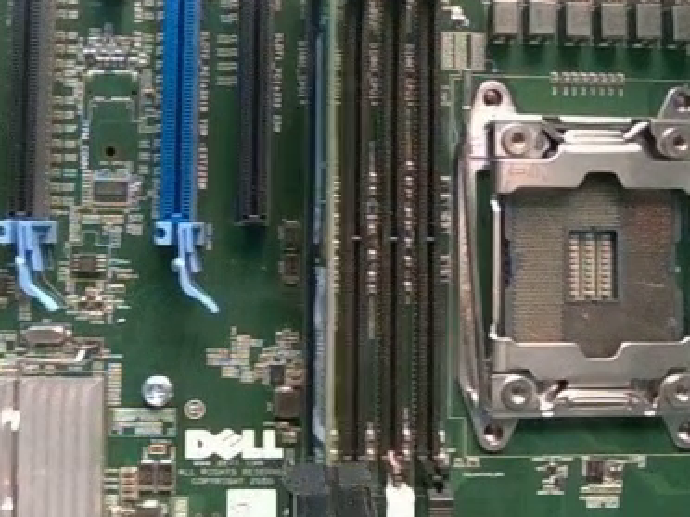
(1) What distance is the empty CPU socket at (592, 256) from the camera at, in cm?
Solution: about 21 centimetres
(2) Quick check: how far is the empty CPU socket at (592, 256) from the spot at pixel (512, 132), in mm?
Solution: about 42 millimetres
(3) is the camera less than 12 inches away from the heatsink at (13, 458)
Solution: yes
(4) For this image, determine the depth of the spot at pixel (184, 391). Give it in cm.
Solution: about 20 centimetres
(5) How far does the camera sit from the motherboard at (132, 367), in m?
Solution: about 0.20 metres
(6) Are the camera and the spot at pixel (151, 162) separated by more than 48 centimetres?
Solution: no
